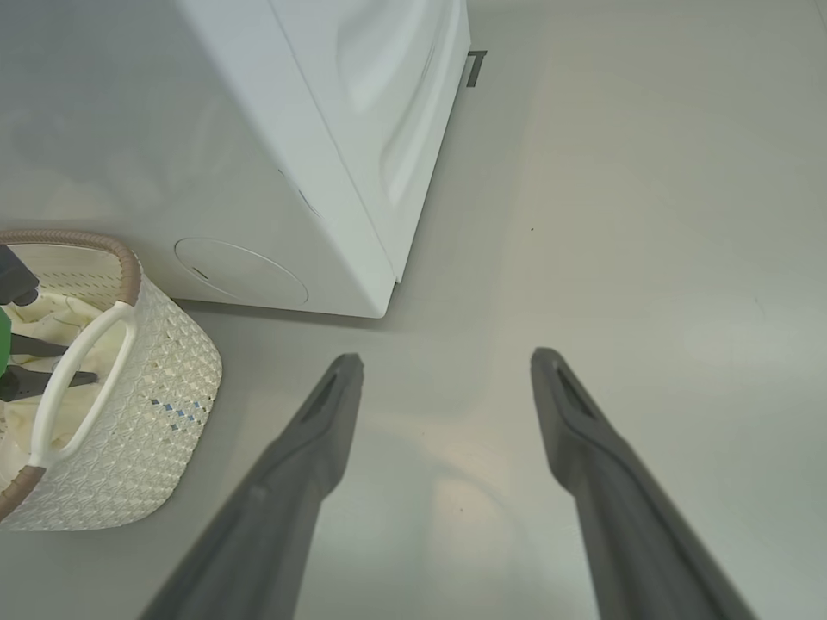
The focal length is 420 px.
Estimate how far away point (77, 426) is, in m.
0.274
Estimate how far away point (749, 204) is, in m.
0.404
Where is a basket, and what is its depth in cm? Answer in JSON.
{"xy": [90, 485], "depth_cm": 27.5}
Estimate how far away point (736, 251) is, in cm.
38.3
